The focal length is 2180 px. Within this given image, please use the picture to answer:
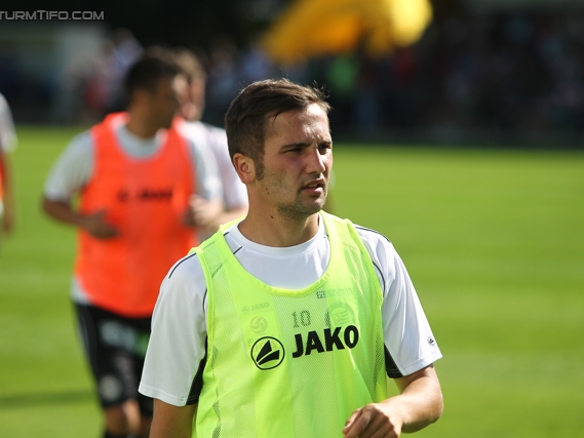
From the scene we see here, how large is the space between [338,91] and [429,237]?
1449 inches

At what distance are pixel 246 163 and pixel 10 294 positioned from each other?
18322 mm

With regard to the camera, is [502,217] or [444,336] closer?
[444,336]

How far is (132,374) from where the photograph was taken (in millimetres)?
12336

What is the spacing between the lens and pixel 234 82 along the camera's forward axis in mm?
75312

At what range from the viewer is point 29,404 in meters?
17.0

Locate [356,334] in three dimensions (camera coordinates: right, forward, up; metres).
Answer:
(0.21, 7.11, -0.38)

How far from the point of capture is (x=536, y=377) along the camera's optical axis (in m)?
18.6

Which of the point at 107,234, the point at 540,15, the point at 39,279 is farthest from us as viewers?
the point at 540,15

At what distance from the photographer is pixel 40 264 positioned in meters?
29.5

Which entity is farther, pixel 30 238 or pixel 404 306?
pixel 30 238

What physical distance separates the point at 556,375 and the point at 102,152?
6928 millimetres

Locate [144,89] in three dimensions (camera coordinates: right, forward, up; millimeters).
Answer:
(-872, 12836, 763)

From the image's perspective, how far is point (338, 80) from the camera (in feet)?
228

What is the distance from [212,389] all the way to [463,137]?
61.3m

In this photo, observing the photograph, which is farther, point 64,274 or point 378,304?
point 64,274

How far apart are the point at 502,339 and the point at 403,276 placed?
14.1 m

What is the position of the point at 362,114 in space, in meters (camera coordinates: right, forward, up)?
(2.31, 71.06, 3.42)

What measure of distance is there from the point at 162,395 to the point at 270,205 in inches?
28.9

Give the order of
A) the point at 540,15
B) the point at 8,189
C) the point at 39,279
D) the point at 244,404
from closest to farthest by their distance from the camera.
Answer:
the point at 244,404
the point at 8,189
the point at 39,279
the point at 540,15

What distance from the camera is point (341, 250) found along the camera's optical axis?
24.0ft

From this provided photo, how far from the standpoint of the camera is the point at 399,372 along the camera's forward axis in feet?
24.1

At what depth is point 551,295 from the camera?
25.3 metres
